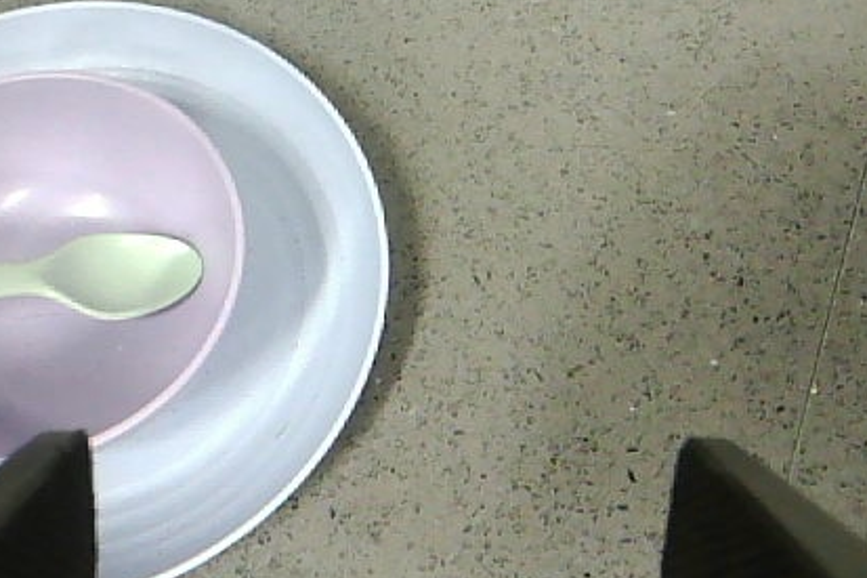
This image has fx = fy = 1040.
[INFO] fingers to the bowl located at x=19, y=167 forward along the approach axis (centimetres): 25.9
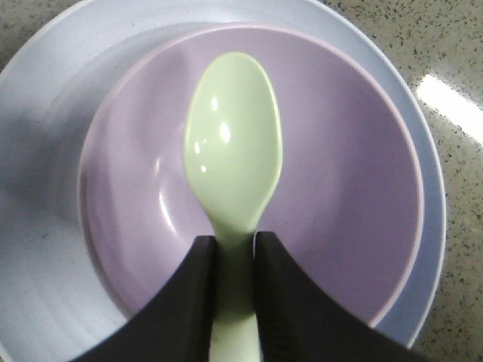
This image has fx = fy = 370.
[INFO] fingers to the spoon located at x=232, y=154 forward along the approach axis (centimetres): 1.0
